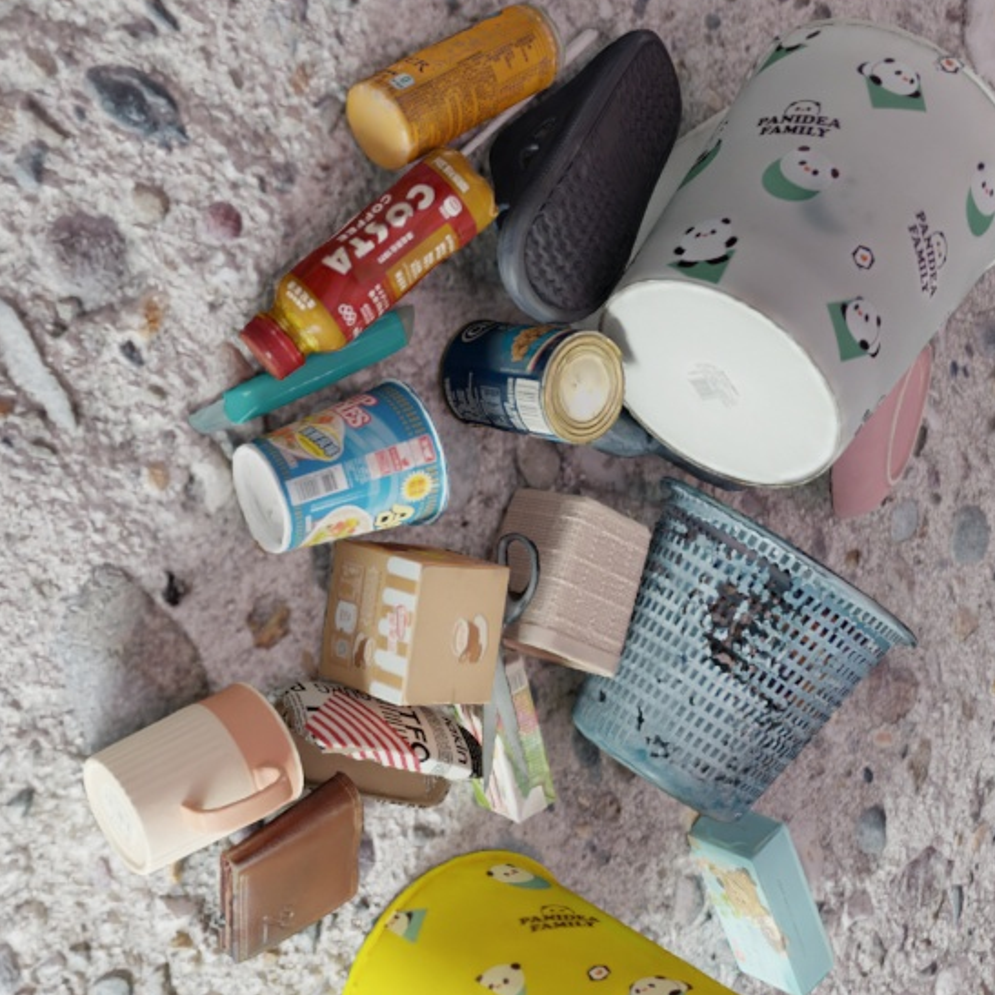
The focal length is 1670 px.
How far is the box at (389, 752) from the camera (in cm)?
112.1
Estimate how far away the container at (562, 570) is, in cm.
118.8
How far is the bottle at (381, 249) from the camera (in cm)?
103.0
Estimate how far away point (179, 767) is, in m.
0.962
